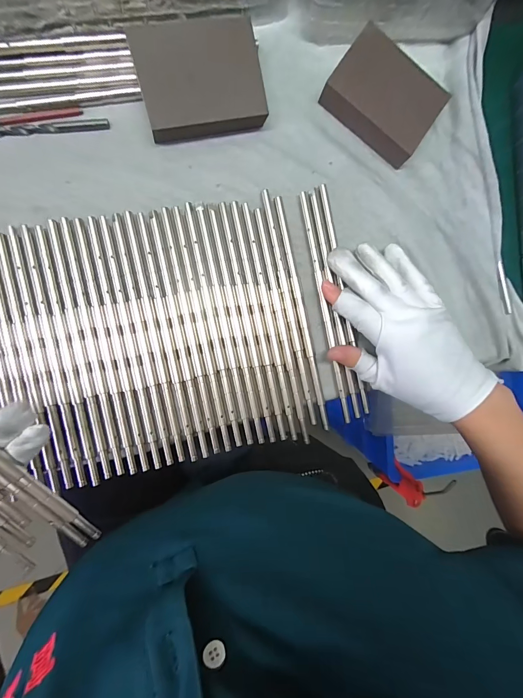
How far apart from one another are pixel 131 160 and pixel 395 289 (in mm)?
251

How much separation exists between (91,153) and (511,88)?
41.0 cm

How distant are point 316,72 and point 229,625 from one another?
0.422 meters

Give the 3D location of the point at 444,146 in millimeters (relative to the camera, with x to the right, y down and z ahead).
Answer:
(176, -195, 314)

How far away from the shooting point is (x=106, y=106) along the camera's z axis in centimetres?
27.3

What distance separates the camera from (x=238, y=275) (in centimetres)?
28.7

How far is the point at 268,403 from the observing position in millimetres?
291

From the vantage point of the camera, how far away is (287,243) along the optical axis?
29.3 cm

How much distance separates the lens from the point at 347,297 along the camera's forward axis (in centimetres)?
27.9

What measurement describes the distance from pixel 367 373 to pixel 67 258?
268mm

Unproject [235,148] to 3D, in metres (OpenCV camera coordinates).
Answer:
(-0.023, -0.177, 0.288)

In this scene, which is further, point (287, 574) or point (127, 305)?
point (127, 305)

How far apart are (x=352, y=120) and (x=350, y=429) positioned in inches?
27.80

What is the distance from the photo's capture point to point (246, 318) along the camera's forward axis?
288 millimetres

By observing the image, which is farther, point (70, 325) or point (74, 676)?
point (70, 325)

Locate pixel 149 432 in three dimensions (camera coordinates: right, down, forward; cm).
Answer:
(-9.5, 7.0, 27.6)

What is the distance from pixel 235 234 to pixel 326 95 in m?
0.147

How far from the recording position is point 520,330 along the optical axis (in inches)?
12.82

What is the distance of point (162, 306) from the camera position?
0.912ft

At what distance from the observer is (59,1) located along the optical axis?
0.784 feet

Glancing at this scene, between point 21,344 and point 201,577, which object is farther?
point 21,344
